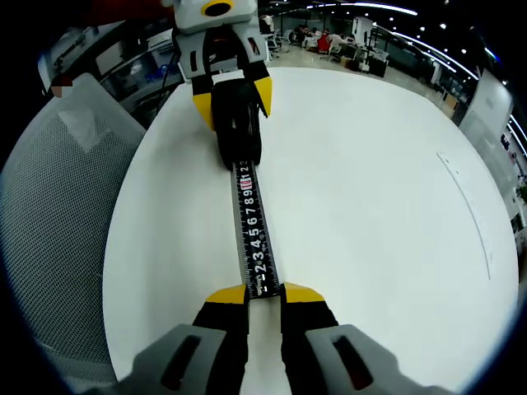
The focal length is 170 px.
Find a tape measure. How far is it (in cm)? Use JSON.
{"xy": [255, 250], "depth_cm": 13.0}
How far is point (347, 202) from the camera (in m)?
0.165
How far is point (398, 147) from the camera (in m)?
0.217
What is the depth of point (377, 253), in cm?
13.5
